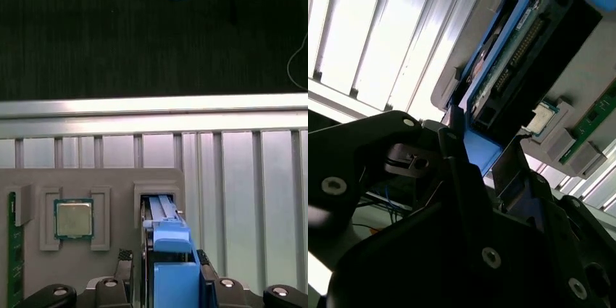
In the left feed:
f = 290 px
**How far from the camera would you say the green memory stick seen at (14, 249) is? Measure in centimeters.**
Around 25.9 centimeters.

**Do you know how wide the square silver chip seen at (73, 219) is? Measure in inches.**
It's about 1.4 inches across.

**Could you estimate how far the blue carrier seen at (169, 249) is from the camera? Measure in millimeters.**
Maybe 134 millimeters.

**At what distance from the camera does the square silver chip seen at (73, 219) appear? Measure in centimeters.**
The square silver chip seen at (73, 219) sits about 26.3 centimeters away.

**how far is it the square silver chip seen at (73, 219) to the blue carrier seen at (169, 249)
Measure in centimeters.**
~15.3 centimeters

